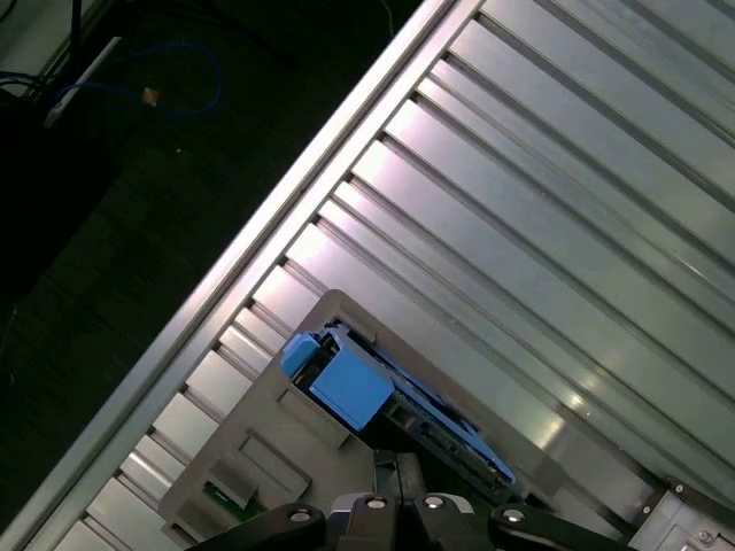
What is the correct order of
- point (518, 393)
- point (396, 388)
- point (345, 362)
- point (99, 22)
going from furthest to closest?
point (99, 22) → point (518, 393) → point (396, 388) → point (345, 362)

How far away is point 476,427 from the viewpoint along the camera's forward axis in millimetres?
286

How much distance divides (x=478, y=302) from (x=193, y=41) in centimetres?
117.2

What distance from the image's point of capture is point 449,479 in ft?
0.587

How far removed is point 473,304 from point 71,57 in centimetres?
110.7

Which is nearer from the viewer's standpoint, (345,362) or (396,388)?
(345,362)

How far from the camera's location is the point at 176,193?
1140 millimetres

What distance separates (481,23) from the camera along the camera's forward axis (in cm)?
34.7

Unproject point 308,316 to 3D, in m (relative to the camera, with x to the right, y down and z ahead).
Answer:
(-0.043, 0.025, 0.328)

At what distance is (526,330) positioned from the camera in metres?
0.332

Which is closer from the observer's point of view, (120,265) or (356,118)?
(356,118)

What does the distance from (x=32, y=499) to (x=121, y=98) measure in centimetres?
111.7

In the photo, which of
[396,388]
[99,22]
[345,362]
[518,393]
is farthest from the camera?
[99,22]

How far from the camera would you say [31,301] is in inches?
44.62

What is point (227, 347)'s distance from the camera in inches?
13.17

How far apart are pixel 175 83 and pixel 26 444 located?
99.0 cm

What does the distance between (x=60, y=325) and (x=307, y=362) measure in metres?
1.214

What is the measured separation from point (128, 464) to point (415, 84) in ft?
1.163

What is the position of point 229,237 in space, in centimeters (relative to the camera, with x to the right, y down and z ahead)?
(-34.4, -10.9, 112.6)

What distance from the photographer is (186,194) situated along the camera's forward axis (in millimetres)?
1139

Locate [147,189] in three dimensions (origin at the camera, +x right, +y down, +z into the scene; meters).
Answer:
(-0.558, -0.231, 1.144)

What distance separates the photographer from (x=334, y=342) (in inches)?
7.62

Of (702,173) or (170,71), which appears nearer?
(702,173)
